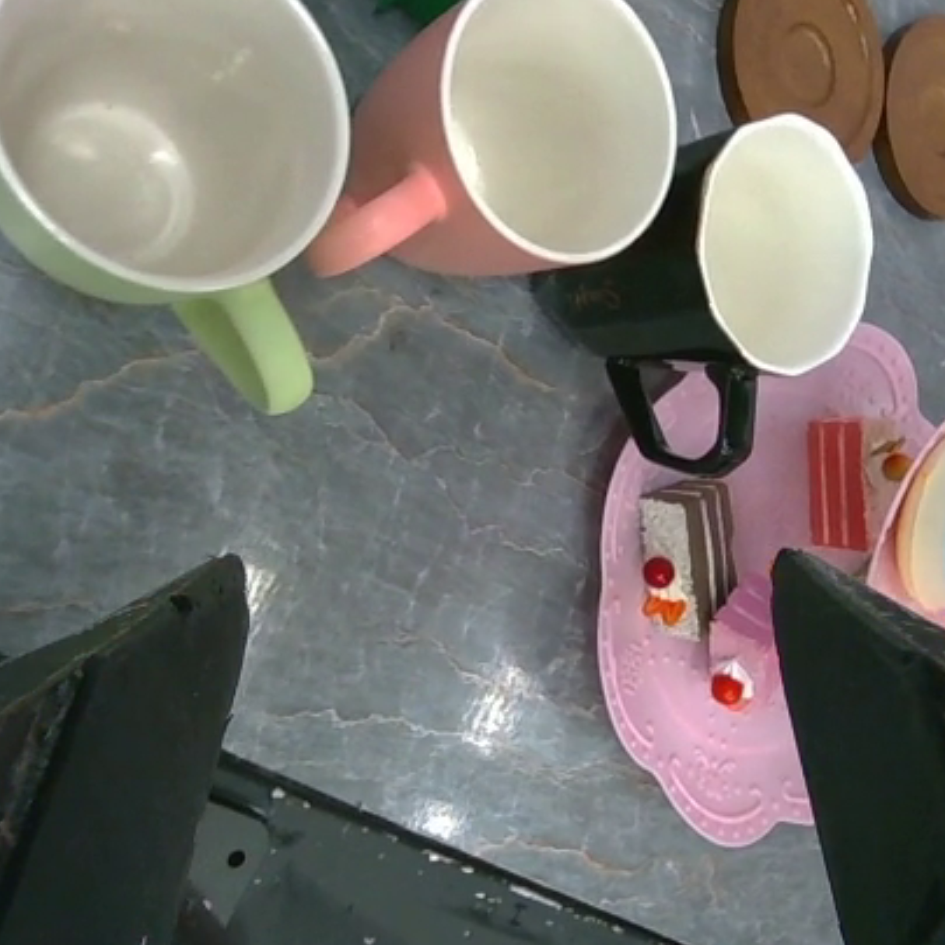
### Suppose a robot must pull the dark mug, not push it, so it ends up further off-centre in the image. Which side of the dark mug should the gripper hold, right or left?
Right.

### Sorting the image centre and the dark mug by x descending, which comes first, the centre or the object?
The object.

